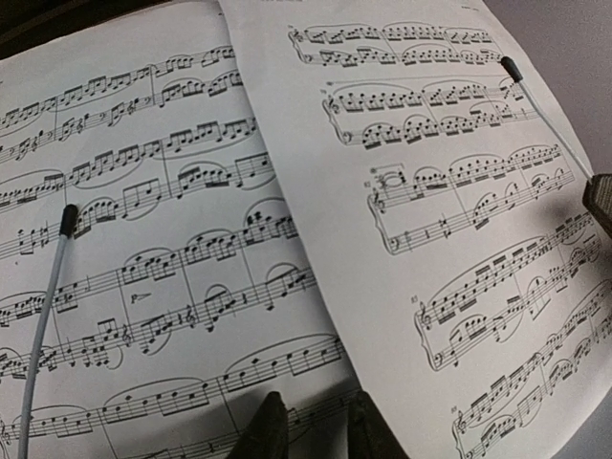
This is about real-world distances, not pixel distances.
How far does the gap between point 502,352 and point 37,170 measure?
0.696 feet

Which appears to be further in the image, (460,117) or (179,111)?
(460,117)

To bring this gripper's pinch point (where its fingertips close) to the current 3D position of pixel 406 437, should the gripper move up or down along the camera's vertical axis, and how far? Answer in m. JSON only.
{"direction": "down", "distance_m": 0.019}

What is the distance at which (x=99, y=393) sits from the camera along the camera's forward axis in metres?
0.086

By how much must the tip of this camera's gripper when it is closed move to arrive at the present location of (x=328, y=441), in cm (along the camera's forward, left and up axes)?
(0.3, -0.4, -1.7)

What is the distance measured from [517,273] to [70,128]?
0.211 meters

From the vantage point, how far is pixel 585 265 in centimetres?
14.1

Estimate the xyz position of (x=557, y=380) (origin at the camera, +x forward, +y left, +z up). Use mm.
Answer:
(118, -121, -70)

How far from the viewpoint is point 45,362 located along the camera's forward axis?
0.274 ft

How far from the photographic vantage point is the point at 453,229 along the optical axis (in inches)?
4.98

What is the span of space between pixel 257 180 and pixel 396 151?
60 millimetres

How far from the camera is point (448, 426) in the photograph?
0.102 meters

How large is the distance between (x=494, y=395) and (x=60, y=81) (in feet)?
0.802

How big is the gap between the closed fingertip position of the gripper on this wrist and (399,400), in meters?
0.031

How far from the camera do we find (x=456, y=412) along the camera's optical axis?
105 millimetres

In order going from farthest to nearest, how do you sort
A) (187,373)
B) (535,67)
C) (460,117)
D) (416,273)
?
(535,67)
(460,117)
(416,273)
(187,373)

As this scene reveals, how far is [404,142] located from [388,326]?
7.8 centimetres

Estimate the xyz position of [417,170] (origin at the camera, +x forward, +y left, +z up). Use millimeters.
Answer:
(130, -44, 29)

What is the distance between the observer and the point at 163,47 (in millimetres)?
125

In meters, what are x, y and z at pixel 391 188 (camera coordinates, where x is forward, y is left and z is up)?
(0.125, -0.031, 0.020)

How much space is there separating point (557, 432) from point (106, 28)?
0.317 metres

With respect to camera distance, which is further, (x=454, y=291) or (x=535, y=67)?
(x=535, y=67)

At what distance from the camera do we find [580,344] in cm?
12.7

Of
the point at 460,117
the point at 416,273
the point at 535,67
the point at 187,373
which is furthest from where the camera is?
the point at 535,67

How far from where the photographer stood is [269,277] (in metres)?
0.108

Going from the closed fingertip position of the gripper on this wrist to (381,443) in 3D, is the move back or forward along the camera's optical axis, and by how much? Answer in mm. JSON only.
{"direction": "back", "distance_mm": 29}
